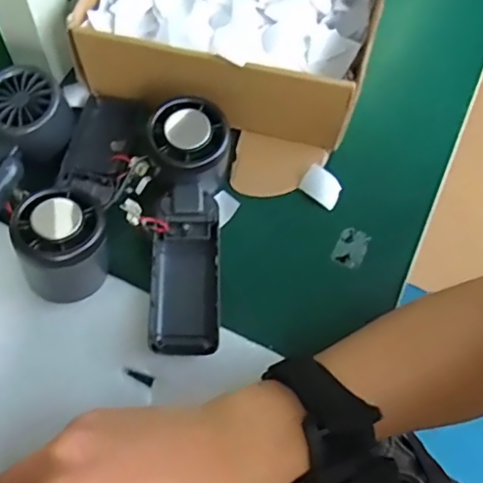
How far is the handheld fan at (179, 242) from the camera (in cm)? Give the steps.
Opposite edges: (185, 97), (164, 354)
Physical span ≈ 17.1 cm
Apparent span = sqrt((185 - 164)^2 + (354 - 97)^2) = 258 px
Focal length ≈ 570 px
Distance from the camera = focal length * physical span / apparent span = 570 * 17.1 / 258 = 37.8 cm
